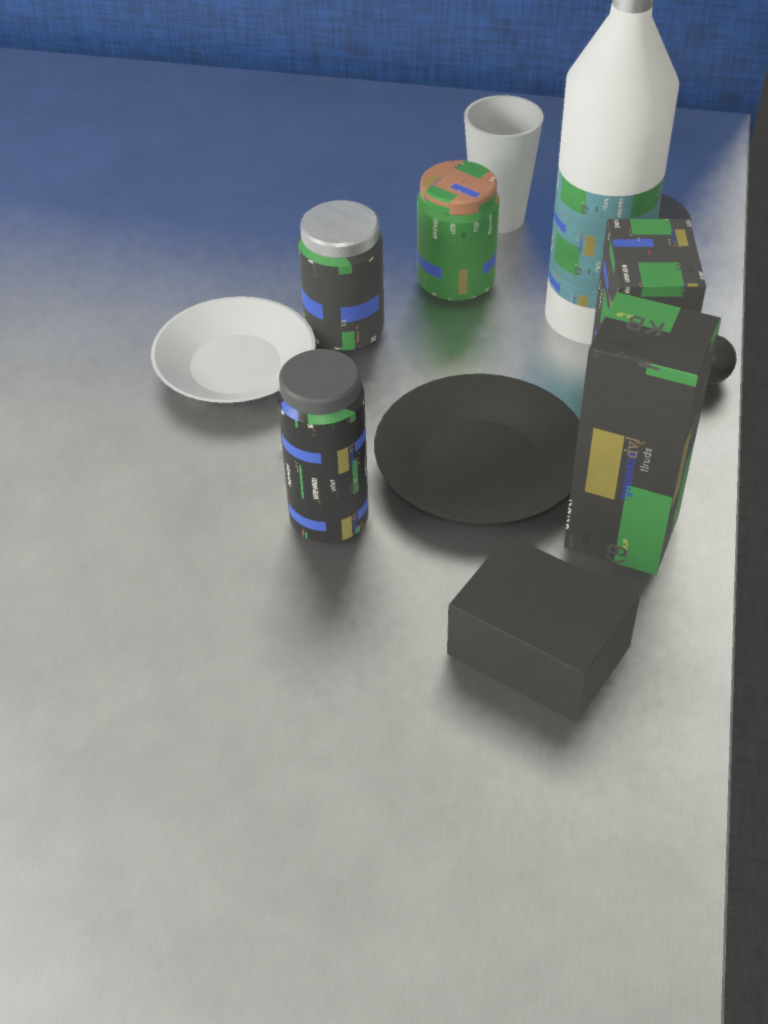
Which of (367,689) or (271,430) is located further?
(271,430)

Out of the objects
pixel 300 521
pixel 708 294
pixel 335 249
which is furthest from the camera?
pixel 708 294

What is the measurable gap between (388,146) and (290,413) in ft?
1.905

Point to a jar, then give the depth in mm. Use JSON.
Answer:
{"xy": [457, 230], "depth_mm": 1165}

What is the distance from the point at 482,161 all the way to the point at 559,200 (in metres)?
0.156

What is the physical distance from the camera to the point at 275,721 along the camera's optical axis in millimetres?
914

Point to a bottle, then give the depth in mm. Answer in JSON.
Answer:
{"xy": [607, 155], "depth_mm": 1045}

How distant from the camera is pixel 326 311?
114.6 cm

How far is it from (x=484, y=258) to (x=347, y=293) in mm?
146

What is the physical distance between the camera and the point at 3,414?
1.133m

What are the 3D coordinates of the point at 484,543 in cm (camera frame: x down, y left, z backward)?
(2.4, -7.8, -102.3)

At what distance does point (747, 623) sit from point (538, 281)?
81.8 centimetres

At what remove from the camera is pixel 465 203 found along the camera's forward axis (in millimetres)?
1149

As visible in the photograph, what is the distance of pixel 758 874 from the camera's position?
1.610 metres

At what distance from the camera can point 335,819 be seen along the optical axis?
0.861 m

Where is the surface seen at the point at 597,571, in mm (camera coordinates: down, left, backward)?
(45, -162, -1002)

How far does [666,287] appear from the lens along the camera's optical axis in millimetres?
980

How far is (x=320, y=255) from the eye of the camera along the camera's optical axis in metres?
1.111

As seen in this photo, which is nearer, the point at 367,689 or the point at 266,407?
the point at 367,689
